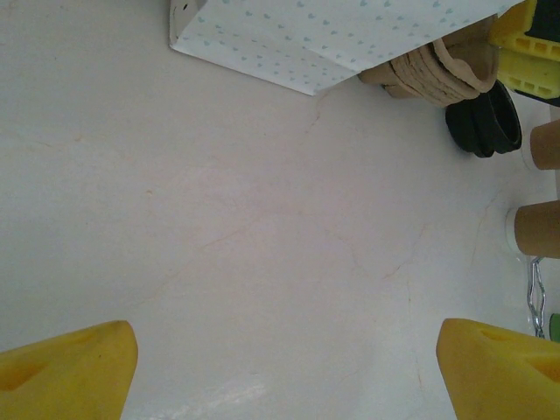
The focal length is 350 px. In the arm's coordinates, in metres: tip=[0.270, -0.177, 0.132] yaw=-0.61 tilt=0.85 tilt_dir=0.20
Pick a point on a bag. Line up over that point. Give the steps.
Bag: pixel (332, 36)
Going straight down, the gripper lands at: (154, 297)
Offset right in the picture: about 0.067 m
Offset up in the picture: about 0.138 m
Picture right, in the arm's axes = (cos(yaw), sin(yaw)) = (cos(-0.61), sin(-0.61)) = (0.820, -0.573)
Picture up, in the arm's axes = (-sin(yaw), cos(yaw)) = (0.573, 0.820)
Move = offset right * picture right + offset up * picture up = 0.067 * (0.820, -0.573) + 0.138 * (0.573, 0.820) = (0.134, 0.075) m
New position = tip + move = (0.270, -0.177) + (0.134, 0.075) = (0.404, -0.102) m
Length of the move = sqrt(0.134^2 + 0.075^2) = 0.154 m
Lined up already (within 0.02 m)? 0.154 >= 0.02, so no
